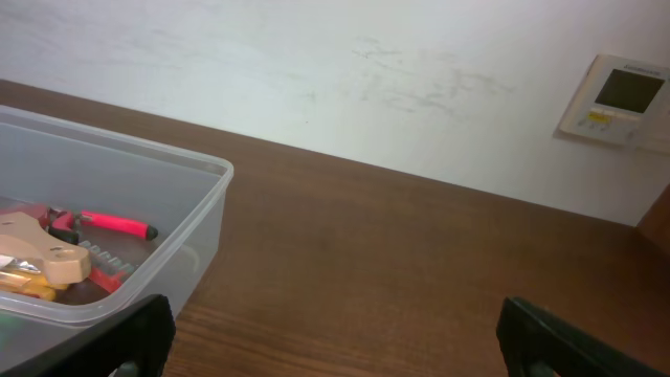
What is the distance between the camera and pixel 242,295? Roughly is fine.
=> 31 centimetres
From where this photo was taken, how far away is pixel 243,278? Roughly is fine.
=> 33 centimetres
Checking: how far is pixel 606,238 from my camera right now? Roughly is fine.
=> 57 centimetres
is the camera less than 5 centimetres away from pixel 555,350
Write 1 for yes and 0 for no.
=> 0
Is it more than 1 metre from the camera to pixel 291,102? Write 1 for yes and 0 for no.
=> 0
